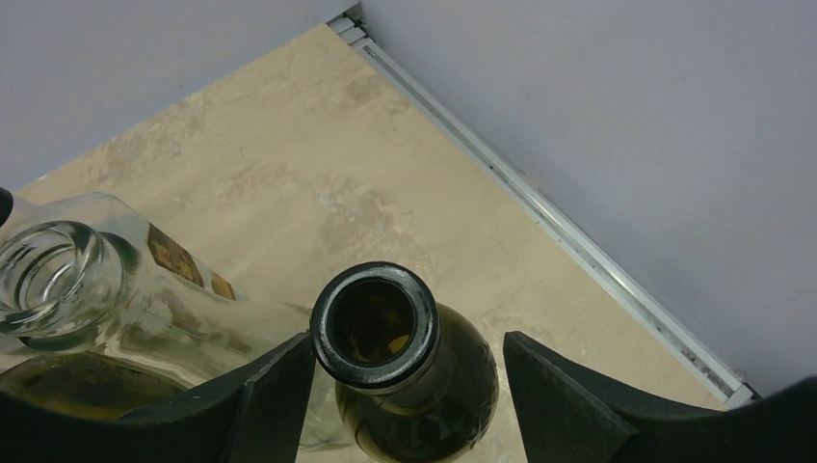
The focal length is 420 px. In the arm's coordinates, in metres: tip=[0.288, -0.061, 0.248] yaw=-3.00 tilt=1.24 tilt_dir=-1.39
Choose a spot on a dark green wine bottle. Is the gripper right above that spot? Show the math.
Dark green wine bottle: pixel (453, 387)
Going straight down, the gripper lands at: (409, 339)
Gap right in the image: about 0.014 m
Gap up in the image: about -0.013 m
Image right, in the arm's axes = (cos(yaw), sin(yaw)) = (cos(-3.00), sin(-3.00)) = (-0.990, -0.141)
Image up, in the arm's axes = (-sin(yaw), cos(yaw)) = (0.141, -0.990)
Move = gap right * image right + gap up * image up = 0.014 * (-0.990, -0.141) + (-0.013) * (0.141, -0.990) = (-0.016, 0.011) m
New position = tip + move = (0.288, -0.061) + (-0.016, 0.011) = (0.272, -0.050) m
Length of the move = sqrt((-0.016)^2 + 0.011^2) = 0.019 m
Lined up (within 0.02 m)? 0.019 < 0.02, so yes
